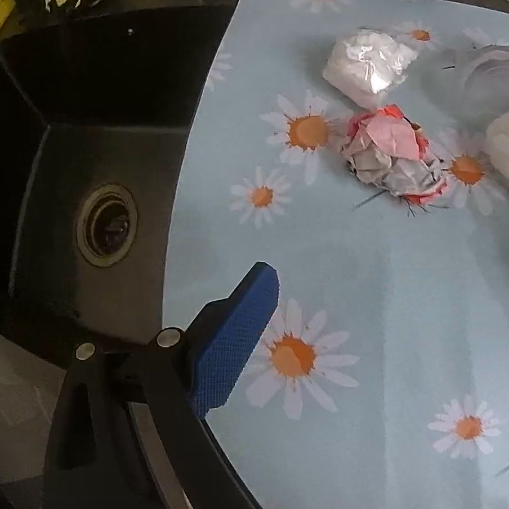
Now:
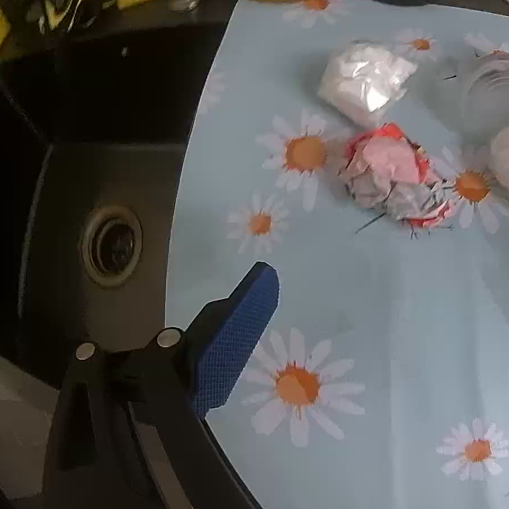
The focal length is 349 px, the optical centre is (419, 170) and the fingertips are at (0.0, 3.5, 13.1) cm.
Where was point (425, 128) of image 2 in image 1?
[424, 111]
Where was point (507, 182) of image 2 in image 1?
[500, 165]
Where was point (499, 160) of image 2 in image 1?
[493, 145]
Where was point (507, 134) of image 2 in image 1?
[502, 121]
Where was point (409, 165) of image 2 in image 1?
[409, 142]
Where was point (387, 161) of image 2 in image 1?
[389, 137]
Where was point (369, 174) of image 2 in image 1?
[371, 149]
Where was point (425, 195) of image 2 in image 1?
[424, 172]
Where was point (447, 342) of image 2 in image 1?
[441, 317]
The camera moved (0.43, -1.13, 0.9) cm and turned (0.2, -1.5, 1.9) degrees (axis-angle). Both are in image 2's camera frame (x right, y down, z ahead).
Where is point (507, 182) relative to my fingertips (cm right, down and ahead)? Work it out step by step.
Same point in image 1: (500, 165)
Lens distortion: small
Without the rotation = (500, 165) rotated by (-0.2, 1.5, -1.9) degrees = (509, 163)
Shift in y = 163 - 182 = -19 px
Pixels from centre = 163 - 170 = -7 px
Depth = (focal length × move down - pixels from centre × move ahead) / shift = (349 × (-1.13) - (-7) × 0.9) / (-19) = (-394.37 - (-6.3)) / (-19) = -388.07 / (-19) = 20.4 cm
Right of the camera = (x - centre x) × depth / focal length = (507 - 419) × 20.4 / 349 = 5.1 cm
Down from the camera = (y - centre y) × depth / focal length = (182 - 170) × 20.4 / 349 = 0.7 cm
From the fingertips = (right, down, depth) - fingertips = (5.1, 0.7, 20.4) - (0.0, 3.5, 13.1) = (5.1, -2.8, 7.3) cm
Would the fingertips close on that exact spot? no
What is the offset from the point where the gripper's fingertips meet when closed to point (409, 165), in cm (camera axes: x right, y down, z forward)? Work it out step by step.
Same point in image 1: (409, 142)
Lens distortion: small
Without the rotation = (409, 142) rotated by (-0.2, 1.5, -1.9) degrees = (417, 143)
Shift in y = 143 - 165 = -22 px
Pixels from centre = 143 - 170 = -27 px
Depth = (focal length × move down - pixels from centre × move ahead) / shift = (349 × (-1.13) - (-27) × 0.9) / (-22) = (-394.37 - (-24.3)) / (-22) = -370.07 / (-22) = 16.8 cm
Right of the camera = (x - centre x) × depth / focal length = (409 - 419) × 16.8 / 349 = -0.5 cm
Down from the camera = (y - centre y) × depth / focal length = (165 - 170) × 16.8 / 349 = -0.2 cm
From the fingertips = (right, down, depth) - fingertips = (-0.5, -0.2, 16.8) - (0.0, 3.5, 13.1) = (-0.5, -3.7, 3.7) cm
Would the fingertips close on that exact spot? no
